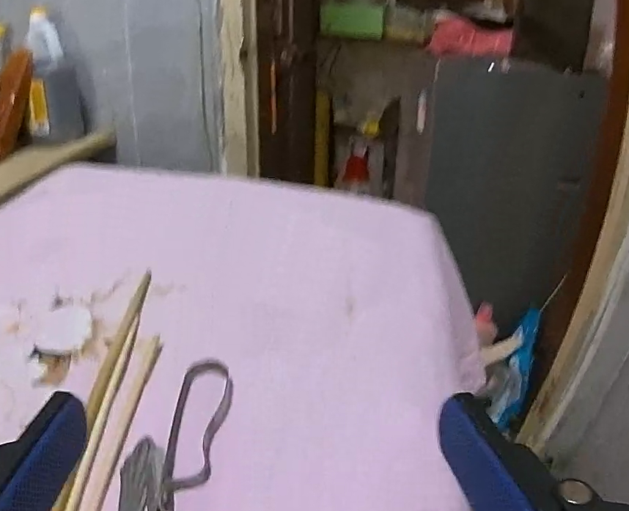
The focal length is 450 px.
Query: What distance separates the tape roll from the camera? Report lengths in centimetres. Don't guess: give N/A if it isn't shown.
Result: N/A
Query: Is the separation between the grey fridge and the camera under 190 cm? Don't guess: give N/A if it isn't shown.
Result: Yes.
